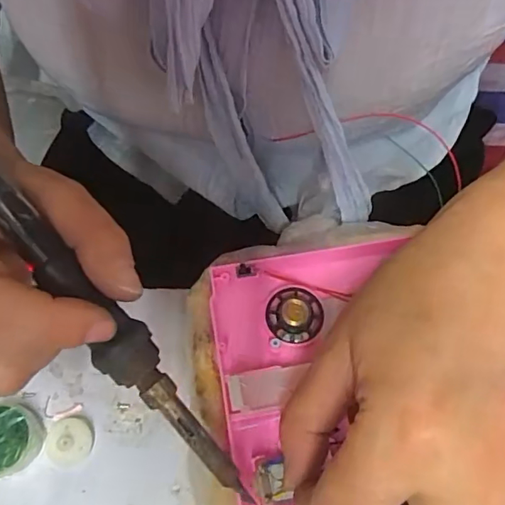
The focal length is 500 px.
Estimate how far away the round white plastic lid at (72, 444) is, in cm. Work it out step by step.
Edges: (68, 416), (68, 467)
Real size ≈ 2.6 cm
Size in pixels = 467 - 416 = 51 px
Depth = focal length × real size / size in pixels = 500 × 2.6 / 51 = 25.5 cm
